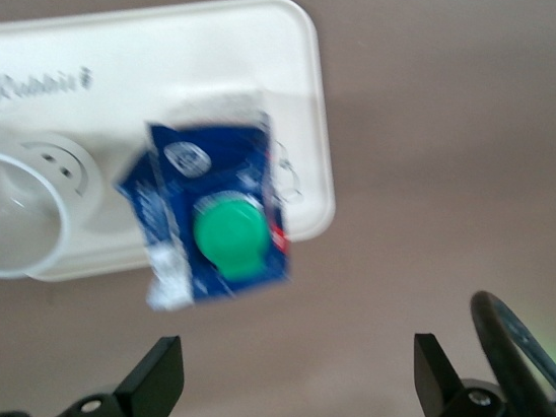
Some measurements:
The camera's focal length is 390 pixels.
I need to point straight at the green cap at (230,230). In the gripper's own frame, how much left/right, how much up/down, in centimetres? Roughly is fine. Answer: 3 left, then 4 up
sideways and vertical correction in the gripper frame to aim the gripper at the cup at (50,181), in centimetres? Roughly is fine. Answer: 18 left, then 6 up
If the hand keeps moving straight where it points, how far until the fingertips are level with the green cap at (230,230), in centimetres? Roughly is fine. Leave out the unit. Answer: 2
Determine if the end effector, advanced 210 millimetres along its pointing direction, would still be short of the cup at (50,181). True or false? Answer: False
